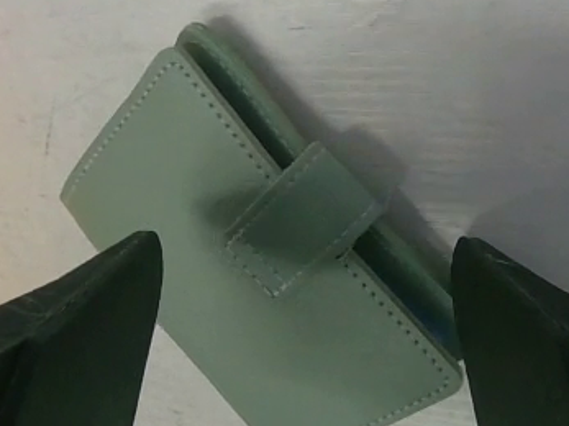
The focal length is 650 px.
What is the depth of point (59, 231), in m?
0.212
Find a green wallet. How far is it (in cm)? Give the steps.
Position in the image: (315, 320)
Edge pixels: (128, 99), (404, 415)
Size in pixels = sqrt((404 - 128)^2 + (415 - 99)^2) = 420 px
Physical size ≈ 10.4 cm
Depth = focal length * physical size / size in pixels = 650 * 10.4 / 420 = 16.1 cm
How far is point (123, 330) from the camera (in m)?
0.120
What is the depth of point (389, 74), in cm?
14.2
